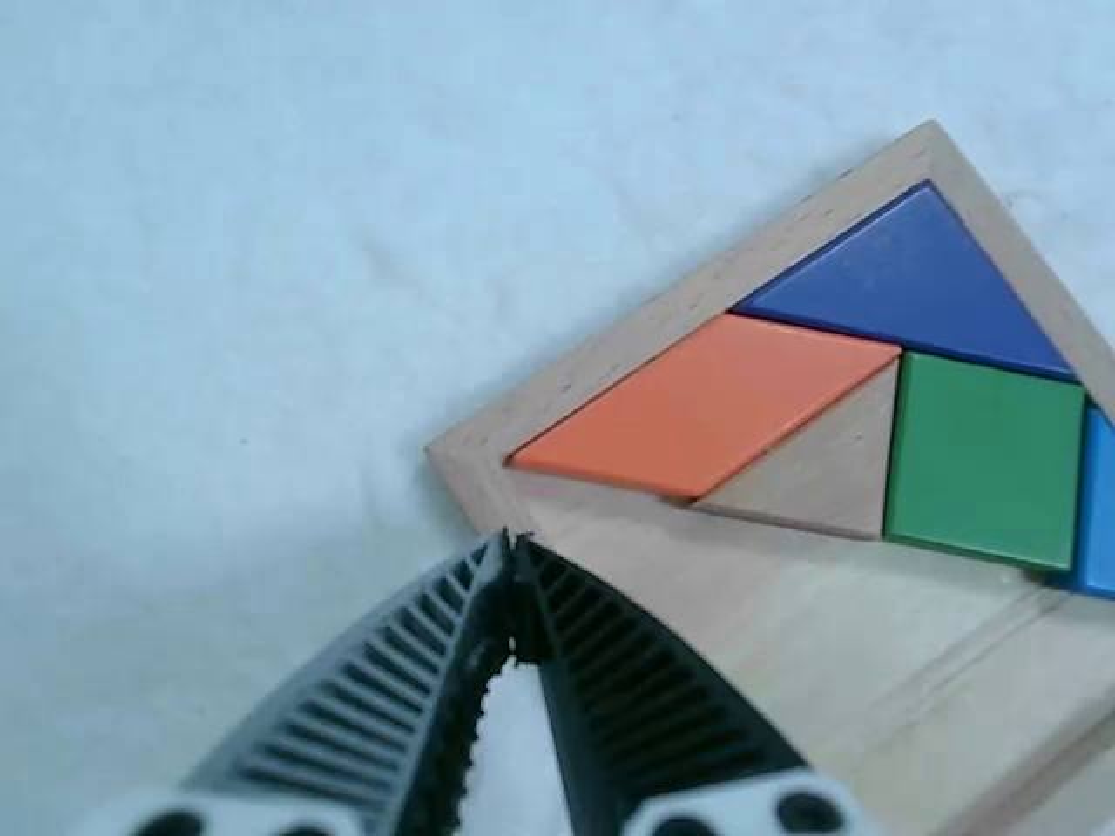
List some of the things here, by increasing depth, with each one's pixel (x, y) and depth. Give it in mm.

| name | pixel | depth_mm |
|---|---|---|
| light blue block | [1093, 573] | 139 |
| wooden puzzle tray | [835, 457] | 142 |
| orange parallelogram block | [715, 401] | 142 |
| green square block | [985, 462] | 142 |
| blue triangle block | [912, 274] | 149 |

